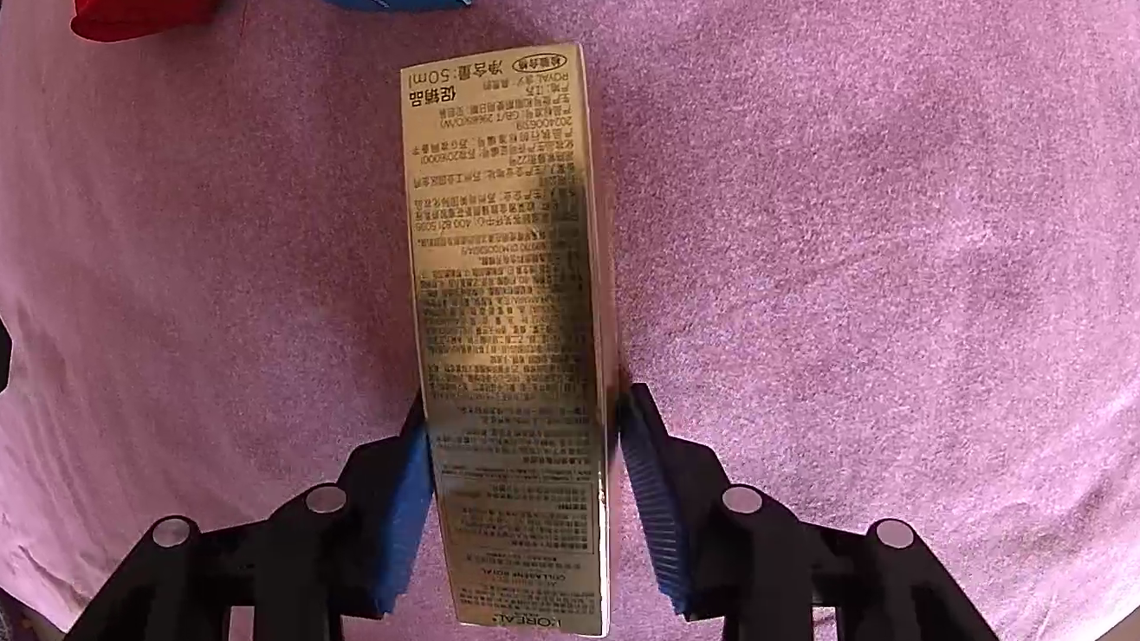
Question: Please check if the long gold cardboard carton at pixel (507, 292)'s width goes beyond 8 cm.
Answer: no

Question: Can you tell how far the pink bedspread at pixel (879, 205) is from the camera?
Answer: Roughly 9.5 cm from the viewpoint.

